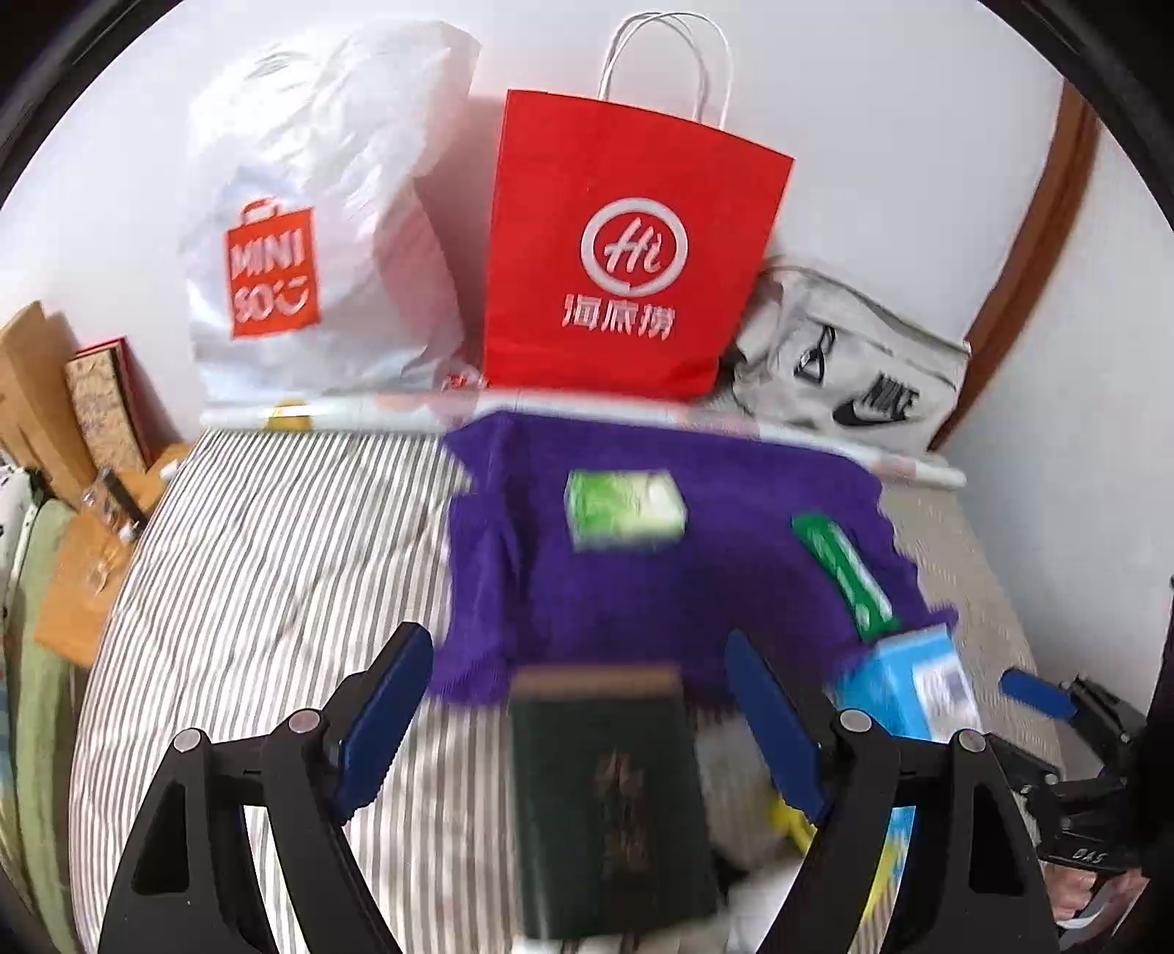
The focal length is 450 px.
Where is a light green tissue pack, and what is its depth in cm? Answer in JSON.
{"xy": [624, 503], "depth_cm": 29.6}
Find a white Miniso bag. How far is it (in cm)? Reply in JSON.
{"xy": [309, 250], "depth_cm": 22.4}
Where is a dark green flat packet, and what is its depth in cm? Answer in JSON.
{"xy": [844, 573], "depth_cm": 32.5}
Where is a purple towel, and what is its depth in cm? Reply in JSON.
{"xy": [661, 558], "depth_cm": 30.6}
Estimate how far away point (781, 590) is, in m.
0.306
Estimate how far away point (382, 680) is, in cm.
8.4
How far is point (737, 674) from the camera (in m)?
0.103
